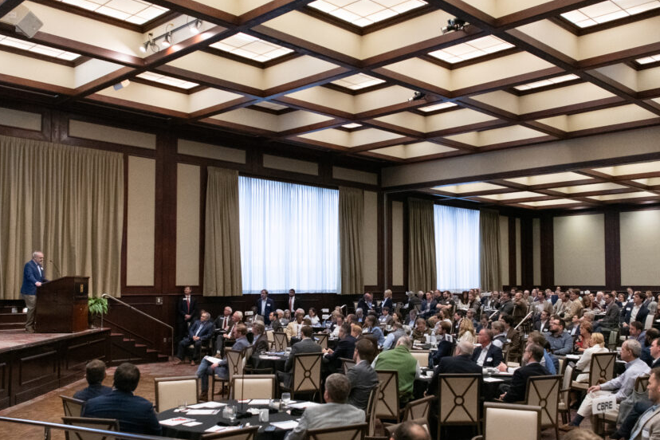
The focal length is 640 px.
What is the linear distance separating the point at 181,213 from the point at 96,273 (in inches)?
89.9

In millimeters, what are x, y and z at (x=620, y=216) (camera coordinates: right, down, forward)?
(11073, -123, 24335)

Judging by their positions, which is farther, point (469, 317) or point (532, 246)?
point (532, 246)

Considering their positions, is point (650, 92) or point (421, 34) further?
point (650, 92)

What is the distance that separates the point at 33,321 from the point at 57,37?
4.46m

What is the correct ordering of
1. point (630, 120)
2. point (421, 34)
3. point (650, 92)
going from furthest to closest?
point (630, 120) → point (650, 92) → point (421, 34)

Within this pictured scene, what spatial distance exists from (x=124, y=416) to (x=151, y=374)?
7222 mm

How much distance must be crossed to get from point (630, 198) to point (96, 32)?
19516 millimetres

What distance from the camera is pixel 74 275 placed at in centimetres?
1164

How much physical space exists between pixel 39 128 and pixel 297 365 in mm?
7238

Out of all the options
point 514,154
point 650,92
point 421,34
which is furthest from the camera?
point 514,154

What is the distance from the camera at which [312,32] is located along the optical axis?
8.77 meters

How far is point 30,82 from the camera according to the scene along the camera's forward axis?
34.7 ft

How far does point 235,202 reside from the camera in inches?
571

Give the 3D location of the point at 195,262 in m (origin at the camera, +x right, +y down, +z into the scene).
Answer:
(-2.93, 0.94, 13.87)

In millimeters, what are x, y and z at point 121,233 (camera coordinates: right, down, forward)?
(-4147, 268, 12661)

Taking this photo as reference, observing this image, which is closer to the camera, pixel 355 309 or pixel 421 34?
pixel 421 34

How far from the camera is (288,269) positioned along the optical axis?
15850mm

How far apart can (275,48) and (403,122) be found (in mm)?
4183

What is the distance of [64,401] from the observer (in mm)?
4752

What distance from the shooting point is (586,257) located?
25.1 meters

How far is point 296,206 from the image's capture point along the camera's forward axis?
16243 millimetres

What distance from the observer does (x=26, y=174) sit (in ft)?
37.3
